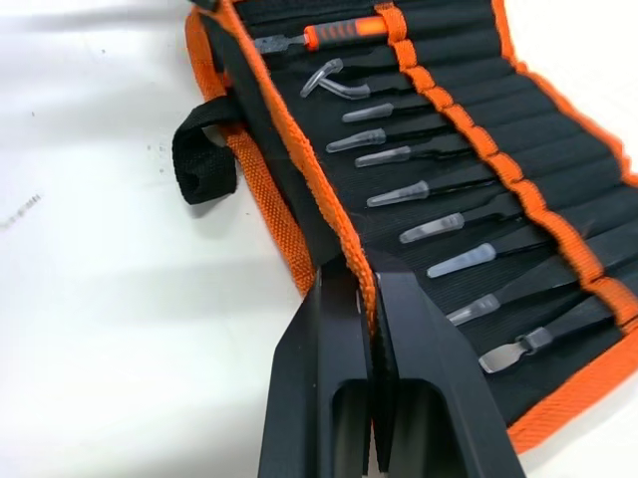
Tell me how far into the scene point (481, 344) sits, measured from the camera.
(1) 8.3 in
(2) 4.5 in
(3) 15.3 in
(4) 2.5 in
(2)
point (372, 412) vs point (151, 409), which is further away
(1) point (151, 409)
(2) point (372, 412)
(1)
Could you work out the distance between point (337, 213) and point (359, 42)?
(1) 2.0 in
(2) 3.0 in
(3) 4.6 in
(3)
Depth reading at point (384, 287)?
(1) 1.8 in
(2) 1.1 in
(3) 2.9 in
(3)
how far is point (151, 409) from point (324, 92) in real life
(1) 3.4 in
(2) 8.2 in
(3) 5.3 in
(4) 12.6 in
(3)
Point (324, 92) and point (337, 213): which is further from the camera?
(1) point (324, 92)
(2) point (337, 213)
(1)
